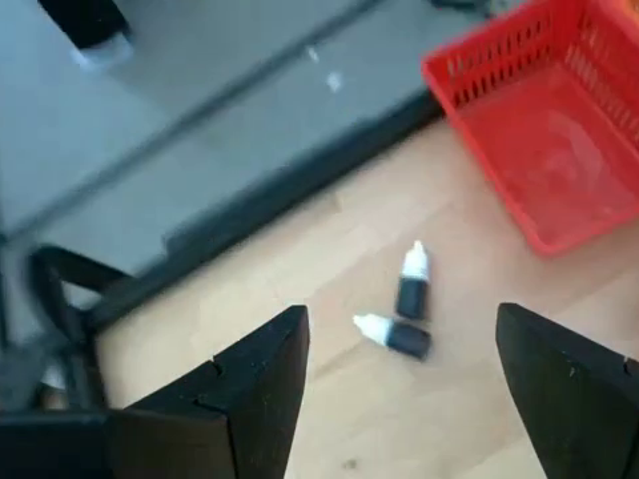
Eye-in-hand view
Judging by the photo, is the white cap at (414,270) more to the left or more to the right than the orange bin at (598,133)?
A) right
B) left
B
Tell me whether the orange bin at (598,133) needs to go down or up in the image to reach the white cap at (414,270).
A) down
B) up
A
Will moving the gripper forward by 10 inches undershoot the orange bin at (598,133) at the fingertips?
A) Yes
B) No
B
